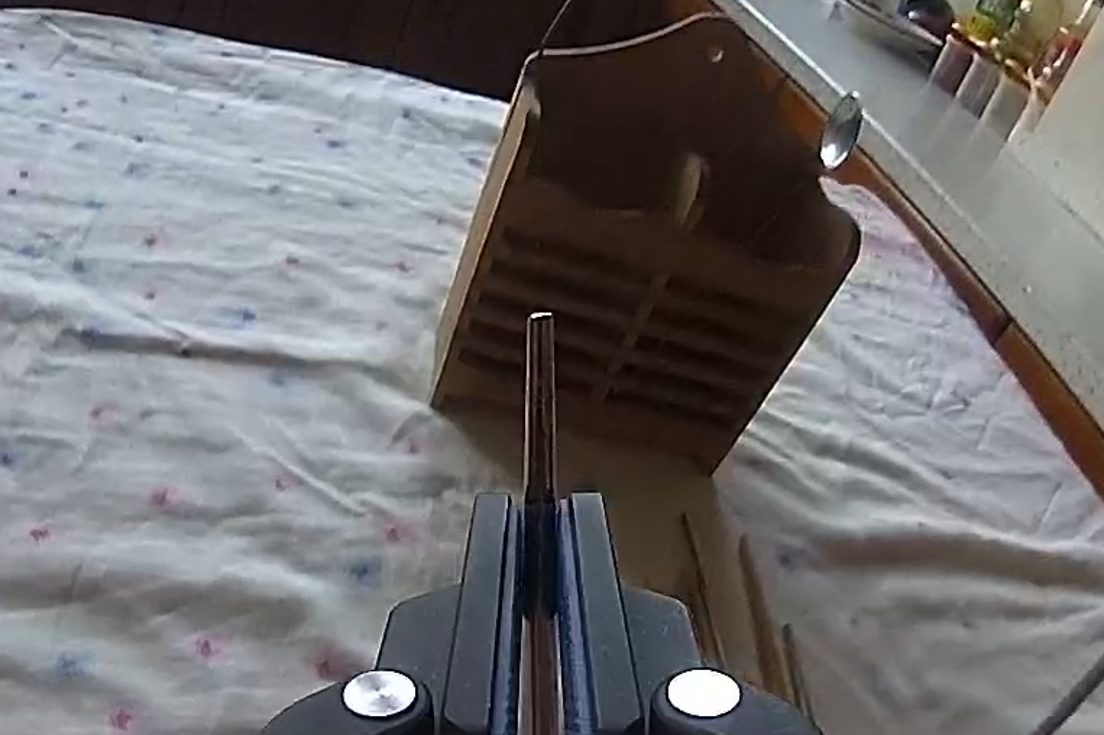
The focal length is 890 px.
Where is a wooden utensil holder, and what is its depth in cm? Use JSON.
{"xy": [673, 235], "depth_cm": 33.8}
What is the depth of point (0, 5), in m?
1.158
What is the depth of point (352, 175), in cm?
50.9
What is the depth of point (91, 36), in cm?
52.4
